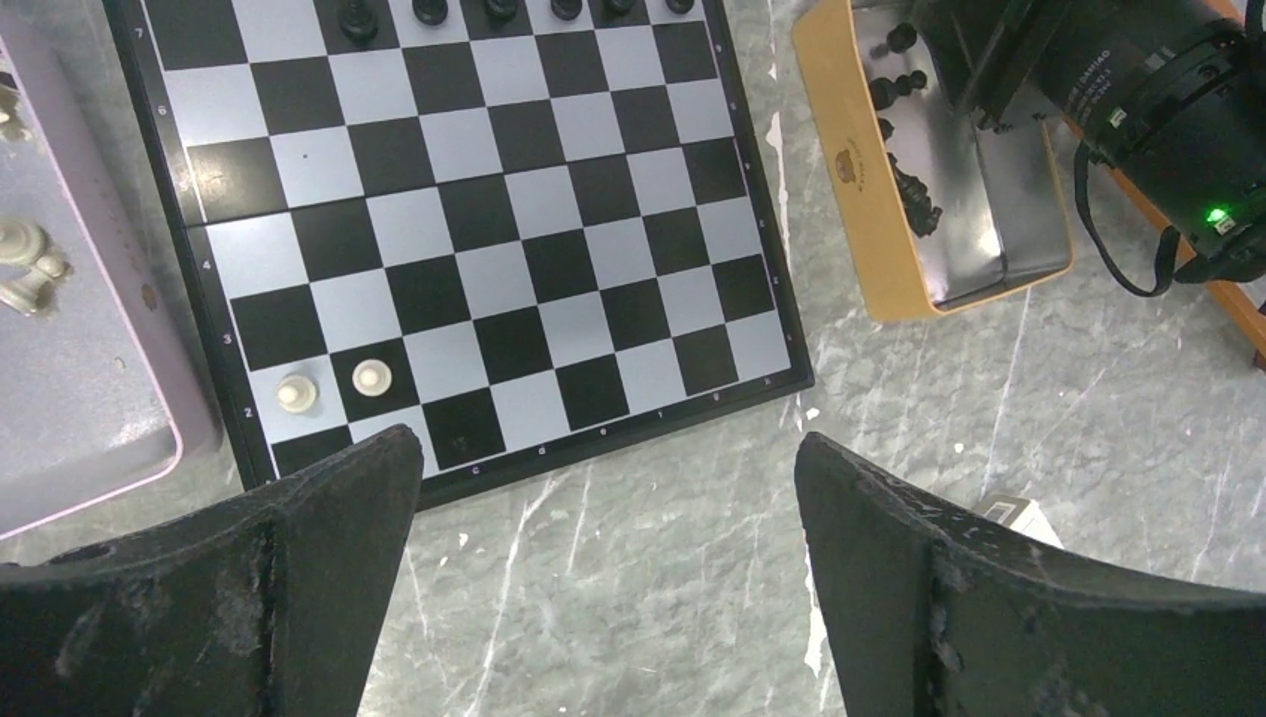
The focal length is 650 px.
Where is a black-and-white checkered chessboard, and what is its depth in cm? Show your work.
Pixel: (468, 194)
Endpoints: (187, 273), (749, 125)
Apparent size = sqrt((749 - 187)^2 + (273 - 125)^2) = 581 px
Physical size: about 27.8 cm
Depth = focal length * physical size / apparent size = 650 * 27.8 / 581 = 31.1 cm
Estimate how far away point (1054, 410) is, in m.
0.440
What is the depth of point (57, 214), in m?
0.262
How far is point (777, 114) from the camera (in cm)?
37.5
